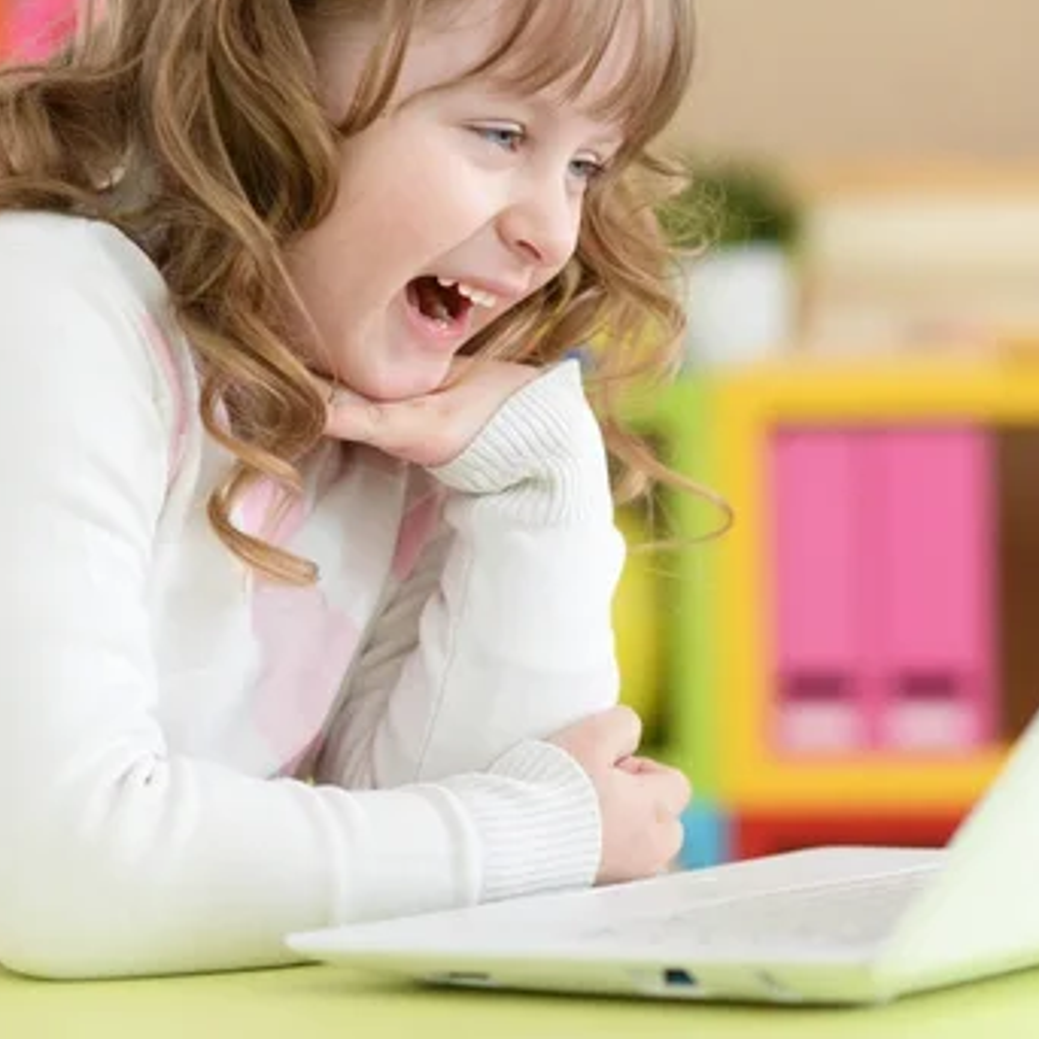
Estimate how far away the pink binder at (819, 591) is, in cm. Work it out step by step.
Edge pixels: (813, 428), (822, 753)
Real size ≈ 30.2 cm
Size in the image = √((822 - 813)² + (753 - 428)²) = 325 px
Focal length ≈ 2930 px
Distance from the camera = focal length × real size / size in the image = 2930 × 30.2 / 325 = 272.3 cm
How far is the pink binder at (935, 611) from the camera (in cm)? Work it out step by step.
Edge pixels: (931, 429), (937, 753)
Real size ≈ 29.9 cm
Size in the image = √((937 - 931)² + (753 - 429)²) = 324 px
Distance from the camera = focal length × real size / size in the image = 2930 × 29.9 / 324 = 270.4 cm
